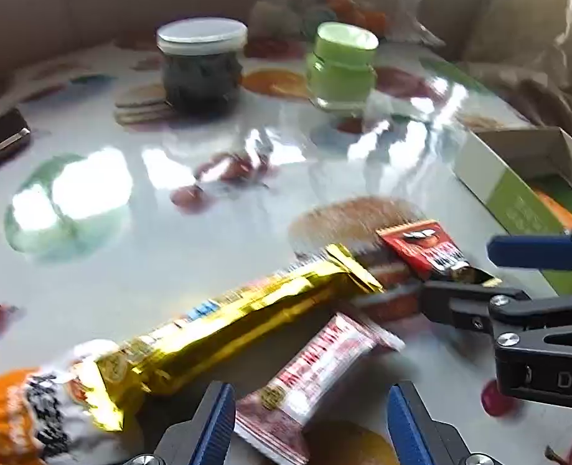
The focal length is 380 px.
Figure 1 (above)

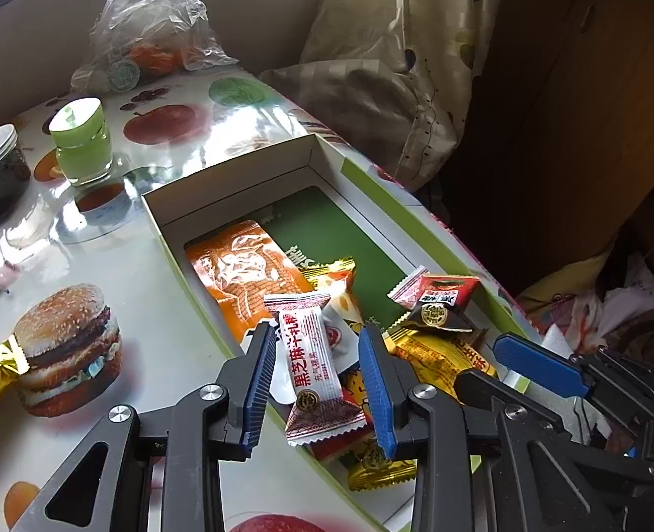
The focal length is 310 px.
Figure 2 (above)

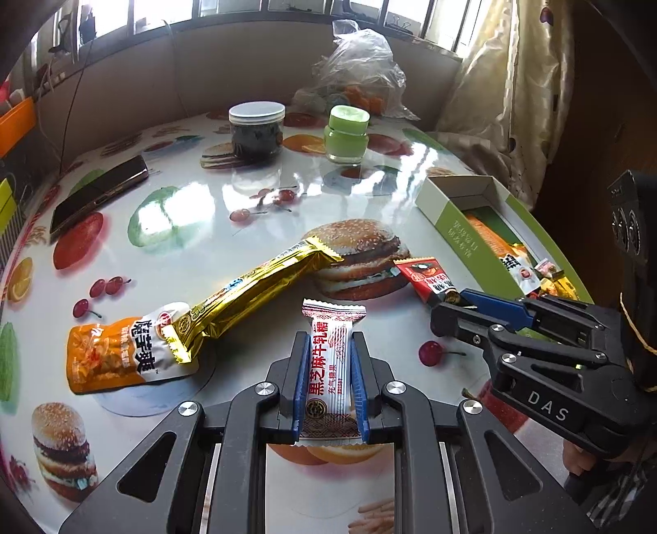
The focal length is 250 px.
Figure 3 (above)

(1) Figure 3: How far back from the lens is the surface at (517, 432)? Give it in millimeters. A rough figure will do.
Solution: 123 mm.
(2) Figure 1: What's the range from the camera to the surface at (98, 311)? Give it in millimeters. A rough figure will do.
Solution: 161 mm.
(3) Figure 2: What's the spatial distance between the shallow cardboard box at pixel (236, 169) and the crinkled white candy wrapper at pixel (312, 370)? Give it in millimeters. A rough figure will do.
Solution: 154 mm.
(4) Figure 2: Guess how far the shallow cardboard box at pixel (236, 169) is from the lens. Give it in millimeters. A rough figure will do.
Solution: 210 mm.
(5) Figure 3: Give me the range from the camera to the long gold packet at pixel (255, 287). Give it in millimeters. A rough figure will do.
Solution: 148 mm.
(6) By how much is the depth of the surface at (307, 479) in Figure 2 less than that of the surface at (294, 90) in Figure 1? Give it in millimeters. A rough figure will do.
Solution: 191 mm.
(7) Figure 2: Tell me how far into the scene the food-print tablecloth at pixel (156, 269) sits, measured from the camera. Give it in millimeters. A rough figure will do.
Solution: 182 mm.
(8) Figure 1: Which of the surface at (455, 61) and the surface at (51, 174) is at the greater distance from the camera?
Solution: The surface at (455, 61).
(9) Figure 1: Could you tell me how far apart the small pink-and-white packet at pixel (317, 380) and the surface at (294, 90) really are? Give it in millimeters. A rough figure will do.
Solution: 268 mm.
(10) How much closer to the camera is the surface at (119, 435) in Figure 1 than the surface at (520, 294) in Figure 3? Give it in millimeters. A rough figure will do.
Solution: 42 mm.
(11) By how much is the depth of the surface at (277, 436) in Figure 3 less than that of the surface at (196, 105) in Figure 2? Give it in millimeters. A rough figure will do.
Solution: 234 mm.
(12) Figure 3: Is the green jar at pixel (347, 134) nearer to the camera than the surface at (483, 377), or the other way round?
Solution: The surface at (483, 377).
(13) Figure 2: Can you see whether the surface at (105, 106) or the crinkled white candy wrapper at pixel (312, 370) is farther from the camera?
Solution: The surface at (105, 106).
